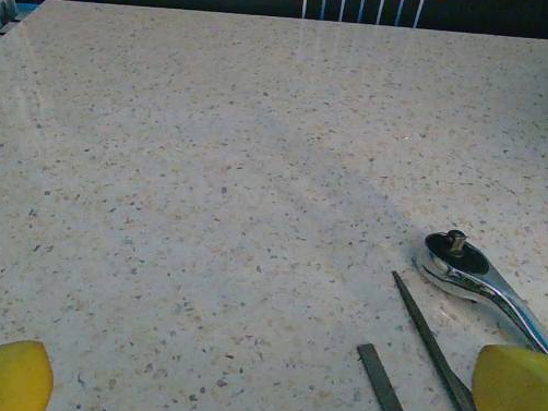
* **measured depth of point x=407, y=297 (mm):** 198
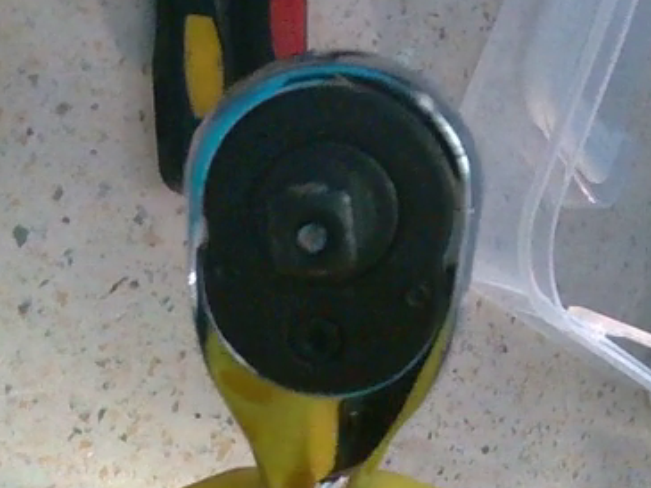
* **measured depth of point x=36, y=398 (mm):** 152
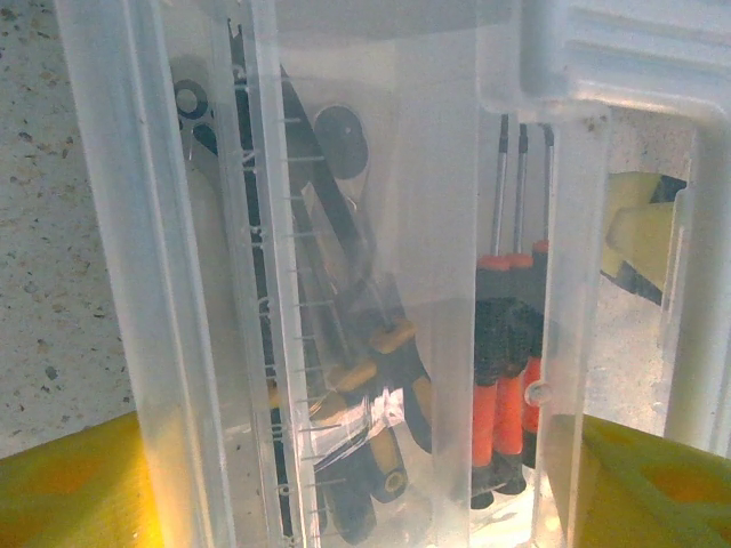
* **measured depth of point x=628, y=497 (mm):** 67
